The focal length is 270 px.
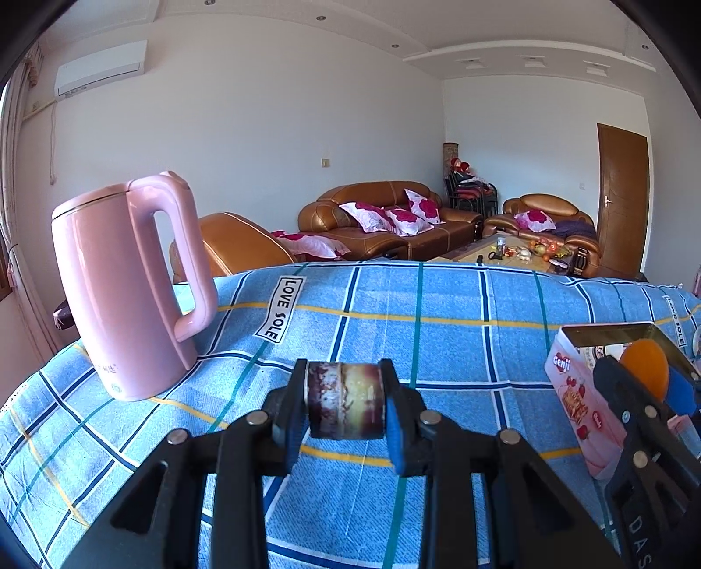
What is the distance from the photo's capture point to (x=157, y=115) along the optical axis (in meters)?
1.317

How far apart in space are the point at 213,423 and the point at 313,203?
2484mm

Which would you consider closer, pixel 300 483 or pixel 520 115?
pixel 300 483

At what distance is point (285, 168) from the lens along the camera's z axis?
2238 mm

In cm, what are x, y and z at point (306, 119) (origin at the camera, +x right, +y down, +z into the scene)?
(-35.1, -177.0, 219.6)

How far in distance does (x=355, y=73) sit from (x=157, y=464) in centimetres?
354.4

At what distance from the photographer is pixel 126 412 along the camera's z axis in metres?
0.193

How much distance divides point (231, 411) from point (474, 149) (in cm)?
465.8

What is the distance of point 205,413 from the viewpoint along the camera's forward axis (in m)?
0.202

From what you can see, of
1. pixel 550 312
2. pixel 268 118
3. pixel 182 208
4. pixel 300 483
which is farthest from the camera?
pixel 268 118

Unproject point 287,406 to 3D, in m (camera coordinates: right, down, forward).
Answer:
(-0.019, 0.037, 0.086)

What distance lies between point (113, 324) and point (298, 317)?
8.05 inches

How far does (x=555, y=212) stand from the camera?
2553mm

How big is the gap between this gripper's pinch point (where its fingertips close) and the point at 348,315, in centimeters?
16.8

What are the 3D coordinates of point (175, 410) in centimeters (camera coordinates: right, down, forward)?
(-15.4, 10.2, 19.7)

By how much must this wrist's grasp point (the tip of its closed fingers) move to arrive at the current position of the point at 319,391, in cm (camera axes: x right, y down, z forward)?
(-0.8, 0.0, -3.4)

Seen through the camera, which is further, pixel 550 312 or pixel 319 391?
pixel 550 312

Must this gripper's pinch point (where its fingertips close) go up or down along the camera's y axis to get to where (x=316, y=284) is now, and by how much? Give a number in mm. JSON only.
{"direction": "up", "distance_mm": 53}

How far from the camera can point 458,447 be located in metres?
0.064

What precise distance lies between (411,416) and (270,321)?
255 millimetres

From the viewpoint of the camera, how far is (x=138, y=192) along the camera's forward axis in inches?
6.92

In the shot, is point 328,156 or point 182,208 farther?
point 328,156

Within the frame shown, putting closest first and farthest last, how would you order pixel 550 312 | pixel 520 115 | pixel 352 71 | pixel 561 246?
pixel 550 312
pixel 561 246
pixel 352 71
pixel 520 115

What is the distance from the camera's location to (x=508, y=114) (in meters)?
2.775

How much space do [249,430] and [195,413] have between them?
176 millimetres

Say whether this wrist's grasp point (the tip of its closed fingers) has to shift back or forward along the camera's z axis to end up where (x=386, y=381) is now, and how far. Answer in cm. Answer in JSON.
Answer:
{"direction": "back", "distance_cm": 3.1}

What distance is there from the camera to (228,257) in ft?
3.091
